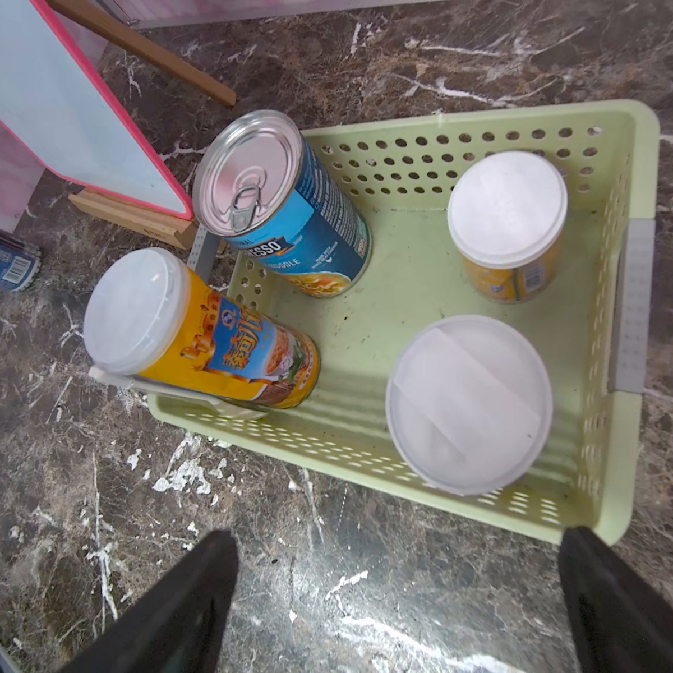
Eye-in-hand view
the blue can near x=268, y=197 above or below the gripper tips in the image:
above
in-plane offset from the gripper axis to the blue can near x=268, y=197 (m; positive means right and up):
-0.080, +0.055
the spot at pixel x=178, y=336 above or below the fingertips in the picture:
above
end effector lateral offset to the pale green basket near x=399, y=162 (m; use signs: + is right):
+0.002
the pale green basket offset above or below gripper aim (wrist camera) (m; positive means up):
+0.071
